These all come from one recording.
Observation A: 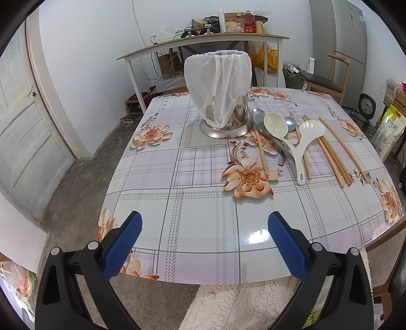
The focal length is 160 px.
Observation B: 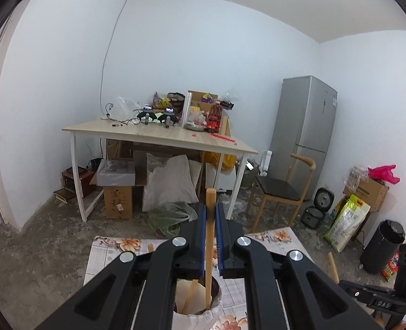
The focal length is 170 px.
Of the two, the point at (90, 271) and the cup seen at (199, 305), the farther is the point at (90, 271).
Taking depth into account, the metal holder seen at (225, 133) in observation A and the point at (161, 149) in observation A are one hundred thirty-five millimetres apart.
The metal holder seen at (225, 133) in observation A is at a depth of three hundred seven millimetres.
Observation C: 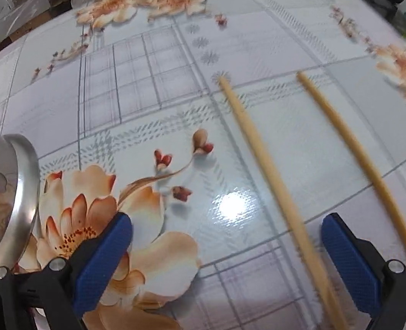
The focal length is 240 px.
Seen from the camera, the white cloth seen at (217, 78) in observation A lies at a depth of two hundred twenty millimetres.
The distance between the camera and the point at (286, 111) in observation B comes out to one thousand nine hundred seventy-eight millimetres.
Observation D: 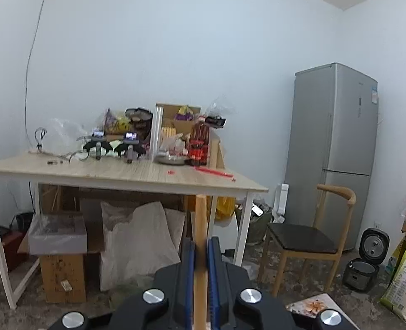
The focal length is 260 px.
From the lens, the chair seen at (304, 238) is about one thousand two hundred ninety-two millimetres away.
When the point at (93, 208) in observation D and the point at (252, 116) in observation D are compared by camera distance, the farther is the point at (252, 116) in observation D.
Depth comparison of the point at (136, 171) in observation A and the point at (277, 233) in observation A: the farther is the point at (136, 171) in observation A.
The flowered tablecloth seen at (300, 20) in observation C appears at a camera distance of one hundred ninety-one millimetres.
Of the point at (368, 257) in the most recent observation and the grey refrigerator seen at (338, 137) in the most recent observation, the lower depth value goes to the point at (368, 257) in the most recent observation.
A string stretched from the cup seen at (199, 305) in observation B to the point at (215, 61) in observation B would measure two thousand three hundred thirty-nine millimetres.
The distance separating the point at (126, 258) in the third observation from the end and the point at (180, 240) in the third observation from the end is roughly twenty-nine millimetres.
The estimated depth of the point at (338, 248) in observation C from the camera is eighty-seven millimetres.
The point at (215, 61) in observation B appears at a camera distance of one thousand nine hundred six millimetres.
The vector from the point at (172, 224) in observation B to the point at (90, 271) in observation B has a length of seven hundred forty-nine millimetres.
